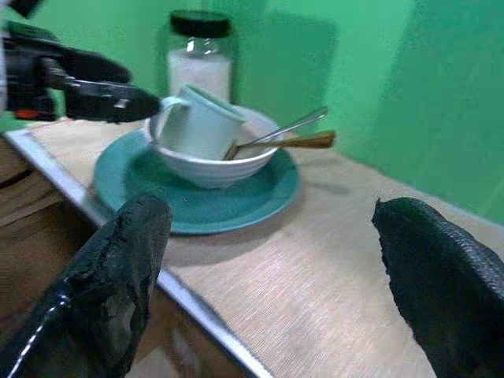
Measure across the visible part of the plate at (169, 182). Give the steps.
Actual size ≈ 20.6 cm
Endpoints: (95, 172), (291, 200)
Size in the image = √((291 - 95)² + (200 - 172)²) = 198 px
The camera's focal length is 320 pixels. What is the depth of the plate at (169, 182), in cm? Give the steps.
Distance from the camera = focal length · actual size / size in the image = 320 · 20.6 / 198 = 33.3 cm
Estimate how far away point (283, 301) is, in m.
0.262
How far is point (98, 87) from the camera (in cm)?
23.1
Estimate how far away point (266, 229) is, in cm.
32.1
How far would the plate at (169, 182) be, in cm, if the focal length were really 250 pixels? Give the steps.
Distance from the camera = focal length · actual size / size in the image = 250 · 20.6 / 198 = 26.0 cm
